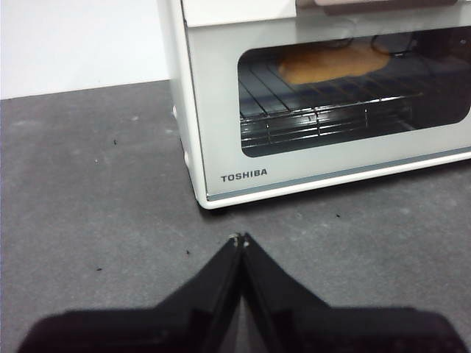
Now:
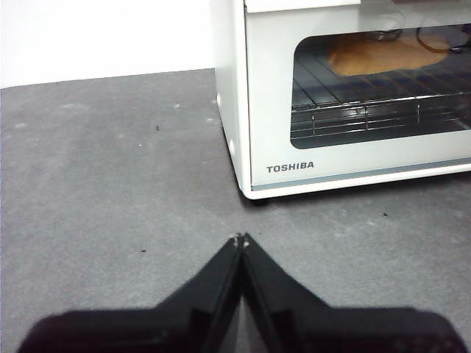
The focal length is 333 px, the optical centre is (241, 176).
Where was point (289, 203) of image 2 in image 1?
[247, 210]
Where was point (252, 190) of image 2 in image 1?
[208, 200]
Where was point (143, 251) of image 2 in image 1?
[99, 270]
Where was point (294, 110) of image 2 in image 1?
[245, 120]
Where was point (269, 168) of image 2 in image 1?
[224, 177]
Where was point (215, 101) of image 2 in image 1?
[172, 113]
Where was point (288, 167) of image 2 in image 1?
[242, 175]
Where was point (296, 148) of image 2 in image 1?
[248, 157]
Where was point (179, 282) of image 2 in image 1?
[136, 299]
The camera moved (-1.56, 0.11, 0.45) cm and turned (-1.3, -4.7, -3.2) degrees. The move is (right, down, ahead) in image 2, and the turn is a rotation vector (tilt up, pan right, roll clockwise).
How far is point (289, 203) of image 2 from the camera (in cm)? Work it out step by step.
Same point in image 1: (247, 210)
Lens distortion: small
Corrected for the turn = (247, 210) rotated by (1.3, 4.7, 3.2) degrees = (273, 204)
Parallax in x = 273 − 289 = -16 px
Pixels from centre = 273 − 241 = 32 px
Depth = (focal length × move right − pixels from centre × move ahead) ÷ parallax = (333 × (-1.56) − 32 × 0.45) ÷ (-16) = (-519.48 − 14.4) ÷ (-16) = -533.88 ÷ (-16) = 33.4 cm
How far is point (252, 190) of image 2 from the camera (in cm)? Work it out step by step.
Same point in image 1: (208, 200)
Lens distortion: small
Corrected for the turn = (208, 200) rotated by (1.3, 4.7, 3.2) degrees = (234, 191)
Parallax in x = 234 − 252 = -18 px
Pixels from centre = 234 − 241 = -7 px
Depth = (focal length × move right − pixels from centre × move ahead) ÷ parallax = (333 × (-1.56) − (-7) × 0.45) ÷ (-18) = (-519.48 − (-3.15)) ÷ (-18) = -516.33 ÷ (-18) = 28.7 cm
